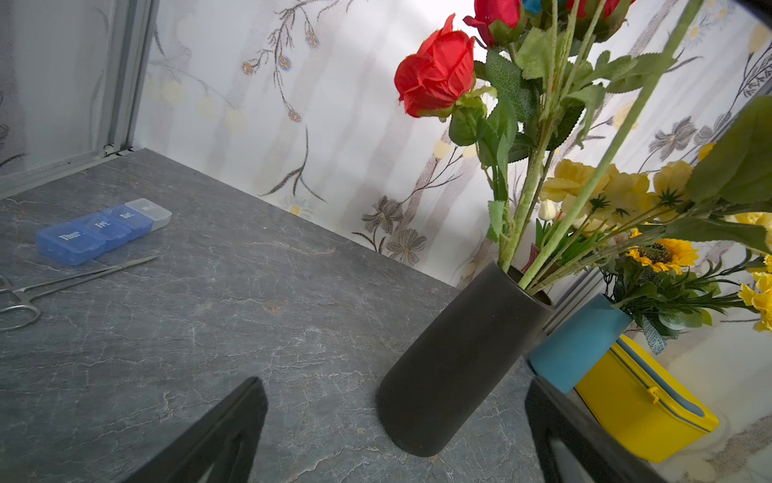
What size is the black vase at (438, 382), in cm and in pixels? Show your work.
True span ≈ 20.2 cm
Edge pixels: (391, 438), (520, 288)
Span in the image = √((520 − 391)² + (438 − 288)²) = 198 px
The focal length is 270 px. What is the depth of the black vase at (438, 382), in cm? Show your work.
Distance from the camera = focal length × true span ÷ span in the image = 270 × 20.2 ÷ 198 = 27.5 cm
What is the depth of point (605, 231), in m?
0.27
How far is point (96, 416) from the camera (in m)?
0.19
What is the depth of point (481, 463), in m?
0.33
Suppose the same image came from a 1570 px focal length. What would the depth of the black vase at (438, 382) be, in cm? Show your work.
Distance from the camera = focal length × true span ÷ span in the image = 1570 × 20.2 ÷ 198 = 160.2 cm
